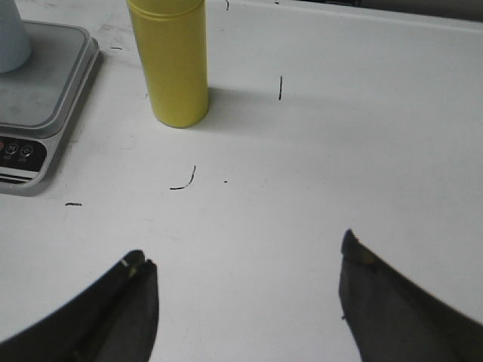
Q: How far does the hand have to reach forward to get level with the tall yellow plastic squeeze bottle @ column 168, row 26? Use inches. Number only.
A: 8.7
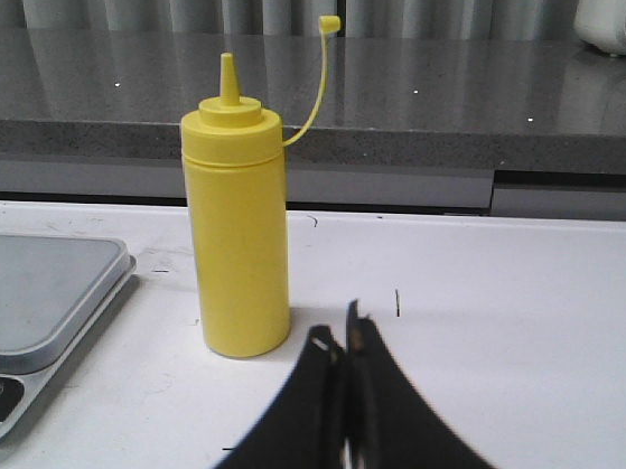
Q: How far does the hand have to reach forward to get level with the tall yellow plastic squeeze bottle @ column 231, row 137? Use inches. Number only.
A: 8.4
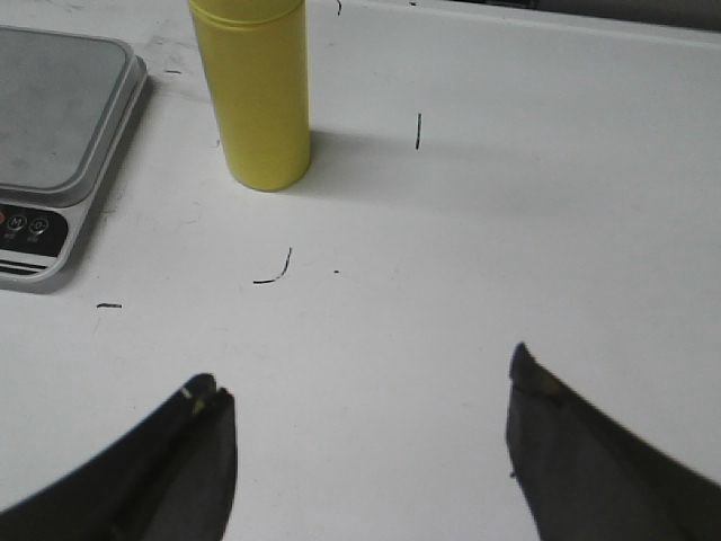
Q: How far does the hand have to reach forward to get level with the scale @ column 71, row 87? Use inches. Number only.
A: 12.5
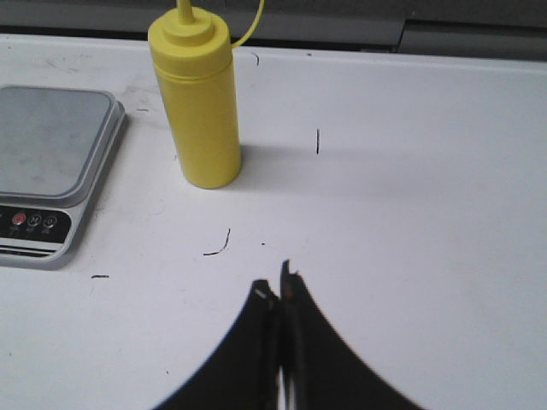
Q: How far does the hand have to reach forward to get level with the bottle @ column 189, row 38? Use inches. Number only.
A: 8.8
